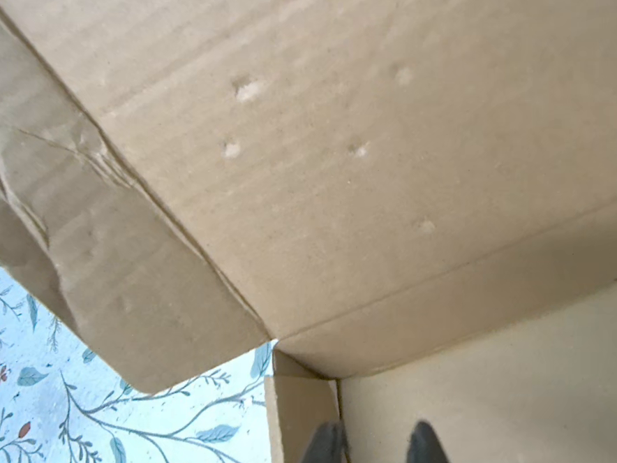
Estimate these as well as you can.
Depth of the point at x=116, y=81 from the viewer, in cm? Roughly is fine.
Roughly 15 centimeters from the viewpoint.
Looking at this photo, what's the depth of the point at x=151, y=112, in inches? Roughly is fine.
I'd estimate 6 inches.
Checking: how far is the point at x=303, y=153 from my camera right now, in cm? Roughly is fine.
Around 16 centimeters.
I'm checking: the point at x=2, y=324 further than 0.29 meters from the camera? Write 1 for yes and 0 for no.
1
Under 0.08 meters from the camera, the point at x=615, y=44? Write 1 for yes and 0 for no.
0
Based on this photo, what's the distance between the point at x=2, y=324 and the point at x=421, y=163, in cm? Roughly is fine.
Roughly 38 centimeters.
